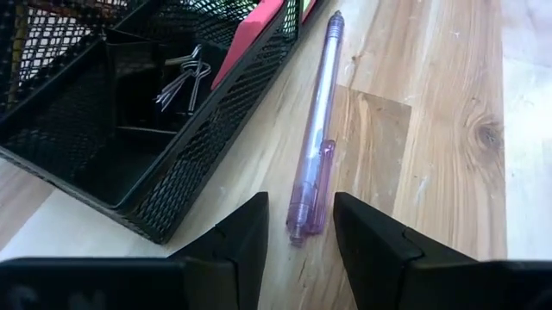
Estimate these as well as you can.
Input: Would moving the gripper to the right take it toward the binder clip at [184, 73]?
Output: No
Input: Seen from the wrist camera, is moving the purple pen at [315, 137] toward the binder clip at [184, 73] a move to the right or to the left?
Output: Left
Input: The purple pen at [315, 137] is the goal: which vertical direction on screen gets the binder clip at [184, 73] there?
Output: Down
